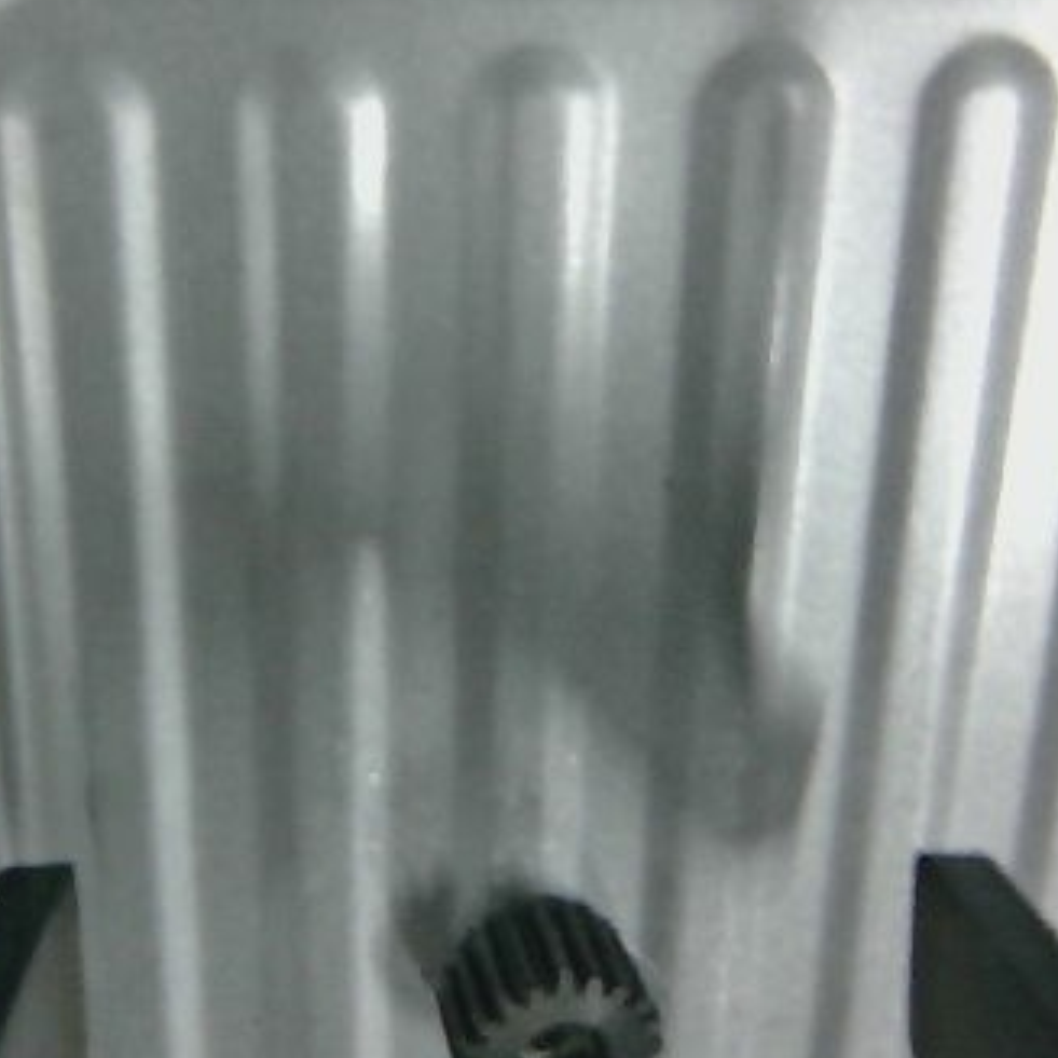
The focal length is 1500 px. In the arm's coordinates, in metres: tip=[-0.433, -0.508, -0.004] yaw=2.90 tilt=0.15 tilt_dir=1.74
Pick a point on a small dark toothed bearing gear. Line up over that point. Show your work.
Small dark toothed bearing gear: pixel (551, 1027)
Spot straight below the gripper: (486, 904)
Offset right in the image ≈ 0.006 m
Offset up in the image ≈ -0.010 m
Image right, in the arm's axes = (cos(yaw), sin(yaw)) = (cos(2.90), sin(2.90)) = (-0.971, 0.239)
Image up, in the arm's axes = (-sin(yaw), cos(yaw)) = (-0.239, -0.971)
Move = offset right · image right + offset up · image up = 0.006 · (-0.971, 0.239) + (-0.010) · (-0.239, -0.971) = (-0.003, 0.011) m
Goal = tip + move = (-0.433, -0.508) + (-0.003, 0.011) = (-0.436, -0.497) m
Distance to move = √((-0.003)² + 0.011²) = 0.011 m
Already lined up (within 0.02 m)? 0.011 < 0.02, so yes
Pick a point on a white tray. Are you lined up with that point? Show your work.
White tray: pixel (603, 305)
Spot straight below the gripper: (486, 904)
Offset right in the image ≈ 0.011 m
Offset up in the image ≈ 0.065 m
Image right, in the arm's axes = (cos(yaw), sin(yaw)) = (cos(2.90), sin(2.90)) = (-0.971, 0.239)
Image up, in the arm's axes = (-sin(yaw), cos(yaw)) = (-0.239, -0.971)
Move = offset right · image right + offset up · image up = 0.011 · (-0.971, 0.239) + 0.065 · (-0.239, -0.971) = (-0.026, -0.060) m
Goal = tip + move = (-0.433, -0.508) + (-0.026, -0.060) = (-0.459, -0.568) m
Distance to move = √((-0.026)² + (-0.060)²) = 0.065 m
Lined up (within 0.02 m)? 0.065 ≥ 0.02, so no
